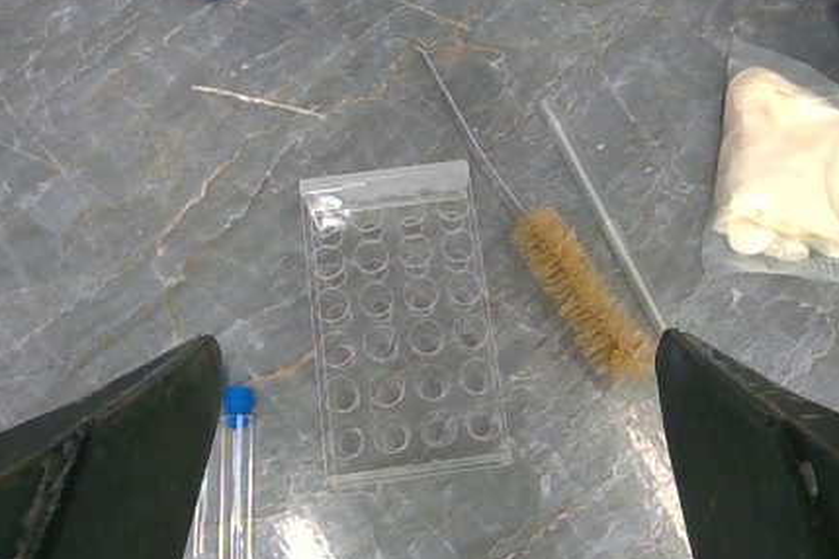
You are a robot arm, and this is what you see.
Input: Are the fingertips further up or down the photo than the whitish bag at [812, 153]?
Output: In the photo, the fingertips appear further down.
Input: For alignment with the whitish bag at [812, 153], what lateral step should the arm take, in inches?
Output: Roughly 6.8 in to the right.
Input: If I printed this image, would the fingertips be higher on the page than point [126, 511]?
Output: Yes.
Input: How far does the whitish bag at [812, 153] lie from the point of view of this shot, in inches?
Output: I'd estimate 14.0 in.
